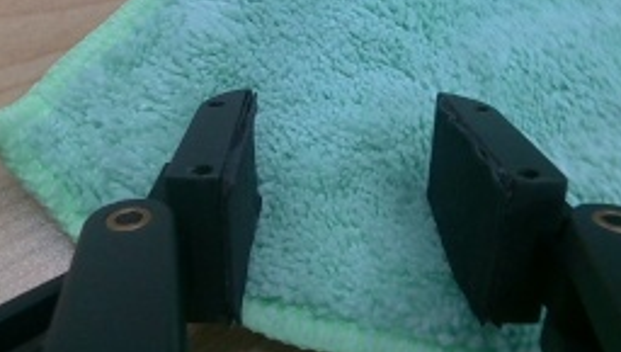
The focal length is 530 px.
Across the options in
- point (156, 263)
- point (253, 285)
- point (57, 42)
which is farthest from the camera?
point (57, 42)

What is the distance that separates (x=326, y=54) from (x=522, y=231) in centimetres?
5.9

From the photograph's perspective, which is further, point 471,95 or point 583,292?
point 471,95

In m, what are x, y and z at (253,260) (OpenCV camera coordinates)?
(-0.010, 0.015, 0.093)

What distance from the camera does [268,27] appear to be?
11.4 cm

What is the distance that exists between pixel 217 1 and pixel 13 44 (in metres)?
0.045

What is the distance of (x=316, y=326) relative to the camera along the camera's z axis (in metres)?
0.091

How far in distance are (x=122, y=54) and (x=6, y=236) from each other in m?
0.040

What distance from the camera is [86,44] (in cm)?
10.3

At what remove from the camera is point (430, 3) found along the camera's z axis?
127 millimetres

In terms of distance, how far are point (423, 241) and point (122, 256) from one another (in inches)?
2.20

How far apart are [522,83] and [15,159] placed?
10.5 centimetres

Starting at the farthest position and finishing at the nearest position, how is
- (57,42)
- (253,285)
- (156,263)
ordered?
(57,42) > (253,285) > (156,263)

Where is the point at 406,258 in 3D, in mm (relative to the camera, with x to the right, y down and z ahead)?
(17, 15, 97)

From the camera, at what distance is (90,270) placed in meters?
0.062

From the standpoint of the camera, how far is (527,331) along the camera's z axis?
0.305 feet

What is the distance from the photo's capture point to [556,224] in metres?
0.074

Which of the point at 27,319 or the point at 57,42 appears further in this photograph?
the point at 57,42

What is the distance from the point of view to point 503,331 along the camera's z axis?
9.3 centimetres

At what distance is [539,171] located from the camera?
2.91 inches

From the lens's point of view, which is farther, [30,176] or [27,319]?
[30,176]

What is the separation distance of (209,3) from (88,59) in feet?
0.094

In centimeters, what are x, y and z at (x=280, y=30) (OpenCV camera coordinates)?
(-0.7, -3.2, 11.4)
